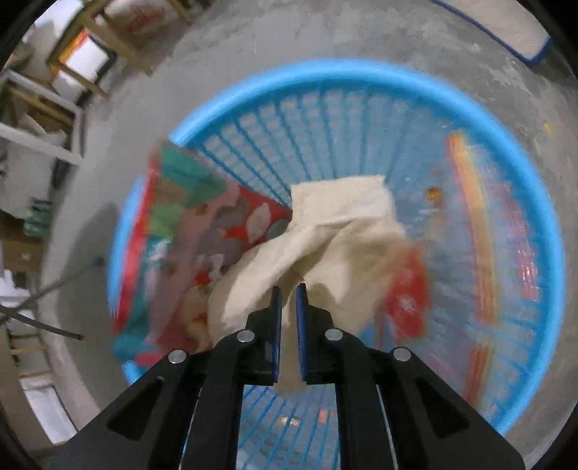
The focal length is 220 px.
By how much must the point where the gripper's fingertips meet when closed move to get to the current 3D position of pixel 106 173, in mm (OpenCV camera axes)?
(-528, -230, 341)

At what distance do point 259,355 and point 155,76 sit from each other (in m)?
0.811

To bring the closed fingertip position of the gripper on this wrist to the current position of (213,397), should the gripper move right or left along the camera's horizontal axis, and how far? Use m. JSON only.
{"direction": "left", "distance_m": 0.021}

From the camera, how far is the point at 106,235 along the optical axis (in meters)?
0.432

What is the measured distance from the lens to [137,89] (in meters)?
0.497

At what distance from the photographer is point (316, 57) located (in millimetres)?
329

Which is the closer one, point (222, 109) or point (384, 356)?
point (384, 356)

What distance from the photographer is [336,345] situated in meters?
0.068

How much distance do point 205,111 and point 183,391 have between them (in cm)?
12.2

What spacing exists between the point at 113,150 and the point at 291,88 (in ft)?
2.213

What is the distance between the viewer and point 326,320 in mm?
88

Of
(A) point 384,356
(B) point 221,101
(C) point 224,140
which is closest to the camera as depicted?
(A) point 384,356

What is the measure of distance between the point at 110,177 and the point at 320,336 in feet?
2.176

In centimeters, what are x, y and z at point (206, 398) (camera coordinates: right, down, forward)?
(-2.1, 4.2, 4.5)

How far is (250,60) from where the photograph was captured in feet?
1.216

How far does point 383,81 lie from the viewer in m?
0.068

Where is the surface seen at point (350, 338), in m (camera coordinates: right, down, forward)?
(0.023, 0.035, 0.072)

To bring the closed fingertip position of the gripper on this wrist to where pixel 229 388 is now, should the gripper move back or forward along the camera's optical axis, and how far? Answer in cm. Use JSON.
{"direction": "back", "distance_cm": 7.9}

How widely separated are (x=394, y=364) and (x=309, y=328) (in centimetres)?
3.6

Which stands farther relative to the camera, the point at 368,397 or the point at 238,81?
the point at 238,81

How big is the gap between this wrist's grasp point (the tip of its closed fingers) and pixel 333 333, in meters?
0.056

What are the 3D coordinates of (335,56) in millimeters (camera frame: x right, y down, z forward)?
(97, -358, 319)

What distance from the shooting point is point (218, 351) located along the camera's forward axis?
0.215ft

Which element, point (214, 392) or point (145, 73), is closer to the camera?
point (214, 392)

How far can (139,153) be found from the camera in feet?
1.398

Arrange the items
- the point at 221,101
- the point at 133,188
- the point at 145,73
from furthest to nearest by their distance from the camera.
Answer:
the point at 145,73 → the point at 133,188 → the point at 221,101

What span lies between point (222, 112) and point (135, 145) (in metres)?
0.525
